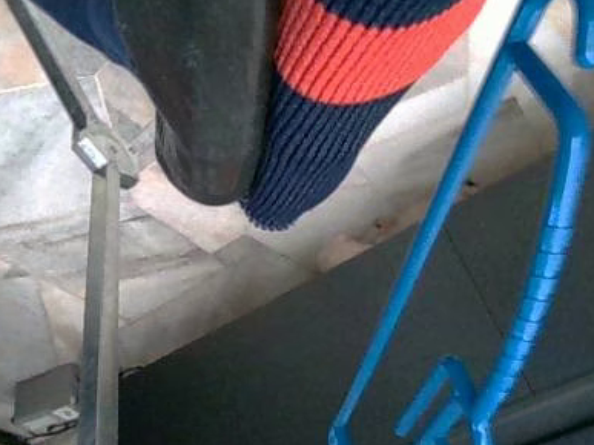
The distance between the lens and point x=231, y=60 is 61 millimetres.
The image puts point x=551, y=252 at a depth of 187 millimetres.
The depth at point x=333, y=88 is 63 millimetres.
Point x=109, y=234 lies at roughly 522 millimetres from the camera.
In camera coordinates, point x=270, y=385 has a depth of 923 millimetres.
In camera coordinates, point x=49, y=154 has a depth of 919 millimetres.
